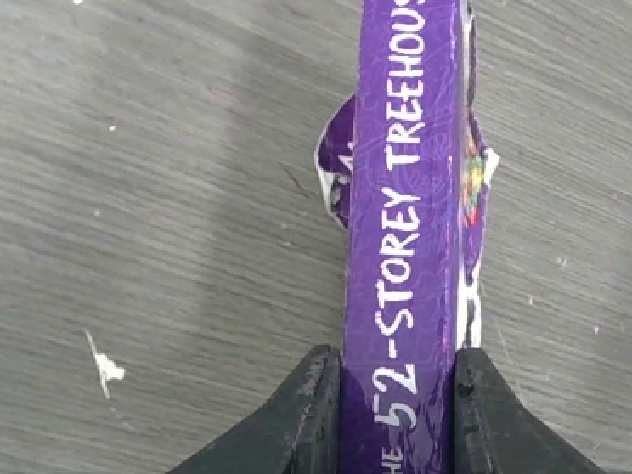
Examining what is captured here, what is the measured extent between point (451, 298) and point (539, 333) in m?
0.183

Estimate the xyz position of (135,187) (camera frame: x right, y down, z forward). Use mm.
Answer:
(-62, -16, 264)

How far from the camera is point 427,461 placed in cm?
12.1

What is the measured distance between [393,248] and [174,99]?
16.0 cm

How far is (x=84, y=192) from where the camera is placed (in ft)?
0.853

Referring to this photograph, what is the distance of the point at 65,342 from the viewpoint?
25.2 centimetres

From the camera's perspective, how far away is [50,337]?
251mm

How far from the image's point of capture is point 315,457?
10.2 centimetres

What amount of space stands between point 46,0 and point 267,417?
8.23 inches

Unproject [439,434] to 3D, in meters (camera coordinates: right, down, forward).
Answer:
(0.021, 0.034, 0.122)

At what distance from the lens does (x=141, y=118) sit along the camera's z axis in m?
0.268

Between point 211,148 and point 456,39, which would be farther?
point 211,148

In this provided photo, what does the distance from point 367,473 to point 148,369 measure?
0.150 metres

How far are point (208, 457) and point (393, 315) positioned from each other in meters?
0.050

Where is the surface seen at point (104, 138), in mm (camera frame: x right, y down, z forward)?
(-71, -33, 264)

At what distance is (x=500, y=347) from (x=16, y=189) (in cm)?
18.7

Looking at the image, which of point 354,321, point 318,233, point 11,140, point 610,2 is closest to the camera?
point 354,321

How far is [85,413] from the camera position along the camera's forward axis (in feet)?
0.821

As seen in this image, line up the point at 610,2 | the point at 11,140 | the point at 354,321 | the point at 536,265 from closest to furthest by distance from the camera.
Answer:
the point at 354,321, the point at 11,140, the point at 536,265, the point at 610,2

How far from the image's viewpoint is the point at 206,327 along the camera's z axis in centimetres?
26.4

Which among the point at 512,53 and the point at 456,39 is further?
the point at 512,53

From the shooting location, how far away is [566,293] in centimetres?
30.3

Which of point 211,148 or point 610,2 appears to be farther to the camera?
point 610,2
